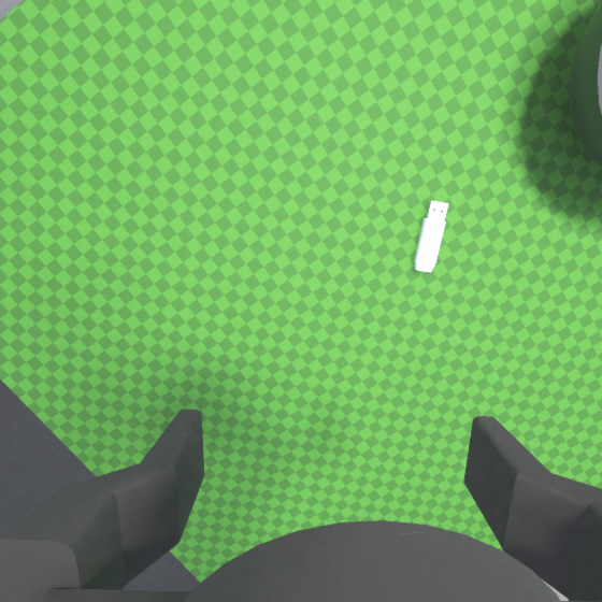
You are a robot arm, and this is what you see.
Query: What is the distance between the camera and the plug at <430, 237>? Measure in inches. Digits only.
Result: 10.4
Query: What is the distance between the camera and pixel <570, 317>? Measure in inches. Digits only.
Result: 11.3
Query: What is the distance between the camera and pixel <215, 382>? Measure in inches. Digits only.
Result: 11.5
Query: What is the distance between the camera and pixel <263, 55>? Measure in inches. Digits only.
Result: 9.5
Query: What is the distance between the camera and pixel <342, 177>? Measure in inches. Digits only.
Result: 10.2
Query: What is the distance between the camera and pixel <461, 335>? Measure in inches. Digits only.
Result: 11.4
